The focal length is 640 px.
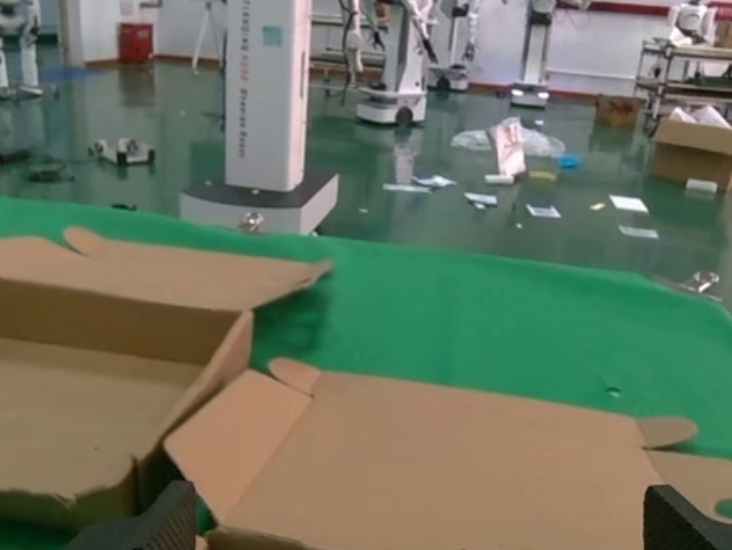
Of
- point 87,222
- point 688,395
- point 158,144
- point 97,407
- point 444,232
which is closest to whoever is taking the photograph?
point 97,407

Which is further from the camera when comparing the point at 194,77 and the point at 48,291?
the point at 194,77

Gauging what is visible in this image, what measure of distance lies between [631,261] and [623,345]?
8.767 ft

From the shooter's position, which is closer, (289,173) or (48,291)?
(48,291)

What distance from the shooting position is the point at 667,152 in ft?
14.918

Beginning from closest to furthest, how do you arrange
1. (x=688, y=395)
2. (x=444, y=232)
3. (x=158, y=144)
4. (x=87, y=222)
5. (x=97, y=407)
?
1. (x=97, y=407)
2. (x=688, y=395)
3. (x=87, y=222)
4. (x=444, y=232)
5. (x=158, y=144)

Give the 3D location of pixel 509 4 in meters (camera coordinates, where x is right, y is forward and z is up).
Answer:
(1.475, 6.375, 2.780)

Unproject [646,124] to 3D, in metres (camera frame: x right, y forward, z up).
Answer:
(2.594, 5.791, 1.387)

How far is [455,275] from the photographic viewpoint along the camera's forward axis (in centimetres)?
72.2

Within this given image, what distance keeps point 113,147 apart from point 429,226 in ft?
6.788

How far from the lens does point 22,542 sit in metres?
0.342

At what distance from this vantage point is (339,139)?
481.2cm

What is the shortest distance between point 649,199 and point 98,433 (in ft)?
13.639

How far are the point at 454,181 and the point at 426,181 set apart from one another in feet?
0.619

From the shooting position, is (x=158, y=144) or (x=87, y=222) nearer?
(x=87, y=222)

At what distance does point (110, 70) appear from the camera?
6784 millimetres

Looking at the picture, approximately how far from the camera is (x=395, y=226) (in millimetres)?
3252

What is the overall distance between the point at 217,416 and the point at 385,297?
1.013 feet

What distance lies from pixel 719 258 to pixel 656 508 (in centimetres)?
346.4

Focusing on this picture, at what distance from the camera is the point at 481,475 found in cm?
39.0

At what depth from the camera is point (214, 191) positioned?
8.456 feet

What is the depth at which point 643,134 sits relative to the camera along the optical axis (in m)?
5.748

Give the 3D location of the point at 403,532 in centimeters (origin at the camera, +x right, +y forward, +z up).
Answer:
(1.8, 31.8, -12.5)
